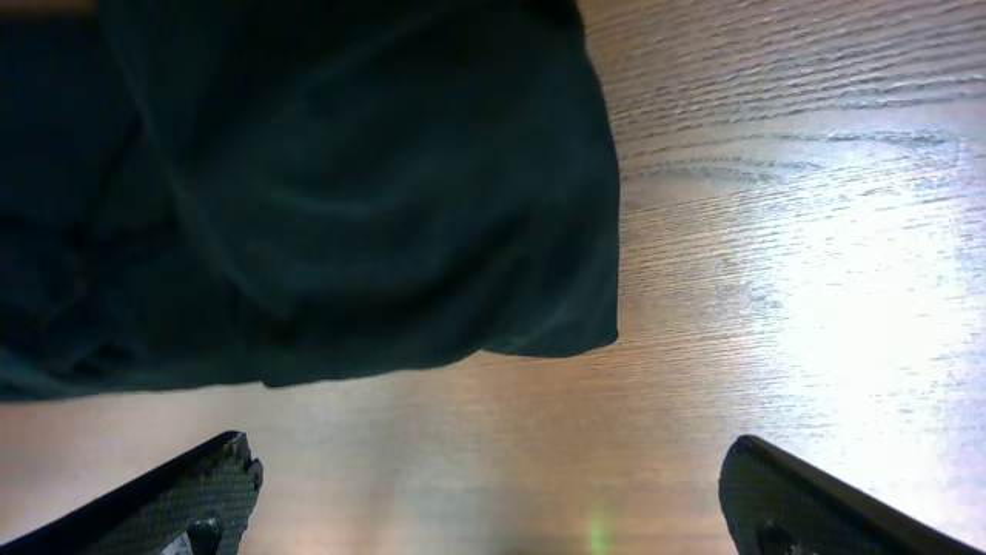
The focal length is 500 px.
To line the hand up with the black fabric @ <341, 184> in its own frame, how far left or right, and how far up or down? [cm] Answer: left by 5.7 centimetres and up by 2.4 centimetres
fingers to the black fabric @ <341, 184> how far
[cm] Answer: 13.1 centimetres
